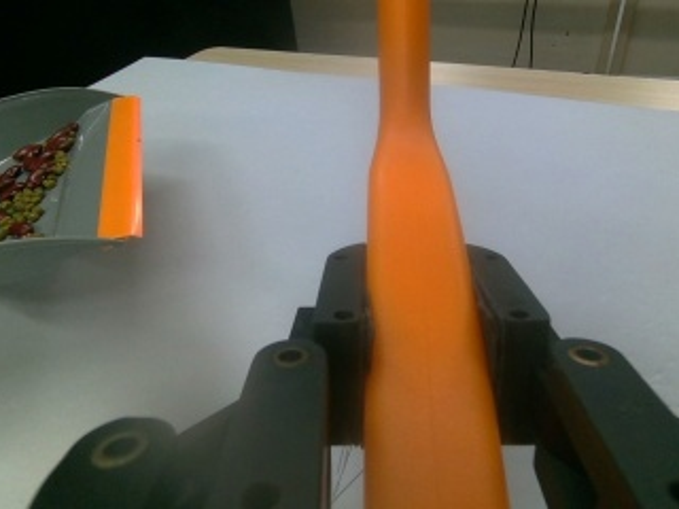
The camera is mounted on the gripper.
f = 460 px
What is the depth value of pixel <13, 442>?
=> 20.3 cm.
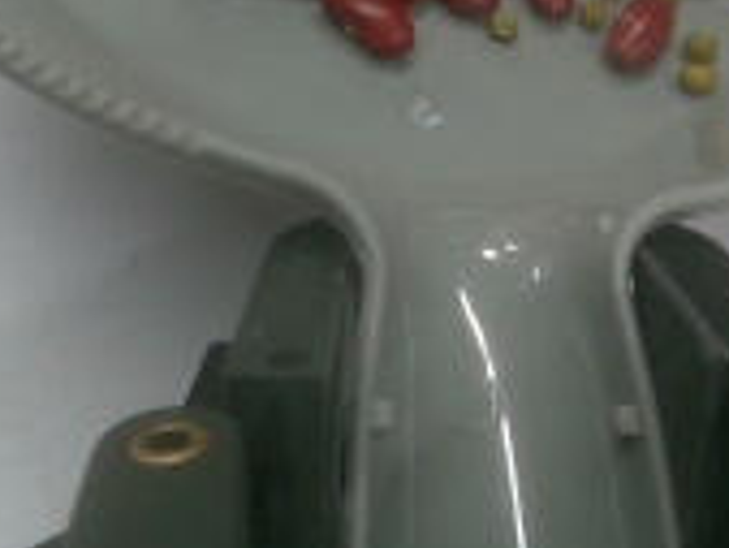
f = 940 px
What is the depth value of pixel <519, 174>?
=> 12.0 cm.
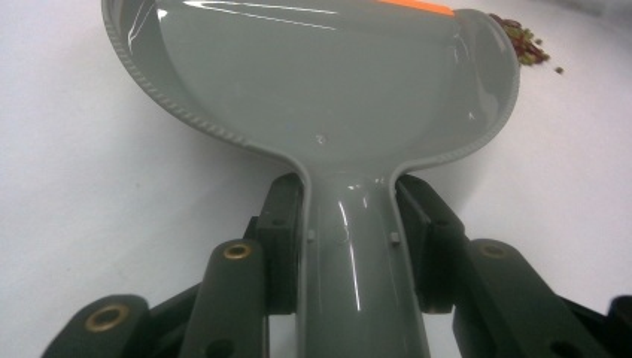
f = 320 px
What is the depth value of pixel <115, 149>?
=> 15.7 cm.
